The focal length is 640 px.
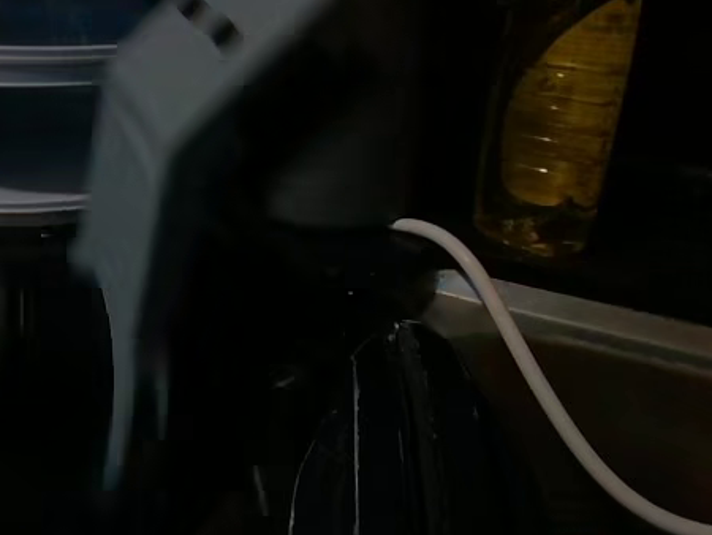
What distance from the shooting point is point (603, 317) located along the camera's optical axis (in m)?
0.39

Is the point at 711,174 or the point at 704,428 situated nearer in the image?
the point at 704,428

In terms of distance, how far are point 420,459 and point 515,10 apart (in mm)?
379

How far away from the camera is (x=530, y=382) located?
38.1cm

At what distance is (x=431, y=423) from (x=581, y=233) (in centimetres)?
37.0

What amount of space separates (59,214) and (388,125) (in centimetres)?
22.7

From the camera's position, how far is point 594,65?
15.14 inches

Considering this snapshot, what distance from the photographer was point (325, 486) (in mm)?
77

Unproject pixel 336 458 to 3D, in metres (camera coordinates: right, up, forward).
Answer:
(-0.002, -0.023, 0.079)

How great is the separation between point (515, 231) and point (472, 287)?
0.06 m

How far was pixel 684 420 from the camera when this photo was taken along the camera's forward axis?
37.6 centimetres

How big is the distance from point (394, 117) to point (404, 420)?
0.35 metres

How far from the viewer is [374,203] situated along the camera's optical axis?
0.43 metres

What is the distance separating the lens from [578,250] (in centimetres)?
42.7

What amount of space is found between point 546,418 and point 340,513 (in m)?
0.34

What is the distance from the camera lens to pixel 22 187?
45.2 cm

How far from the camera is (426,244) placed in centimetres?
43.2

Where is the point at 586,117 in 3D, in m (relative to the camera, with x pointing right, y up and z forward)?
(0.143, 0.093, 0.397)

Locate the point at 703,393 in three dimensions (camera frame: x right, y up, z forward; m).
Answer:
(0.198, -0.071, 0.369)
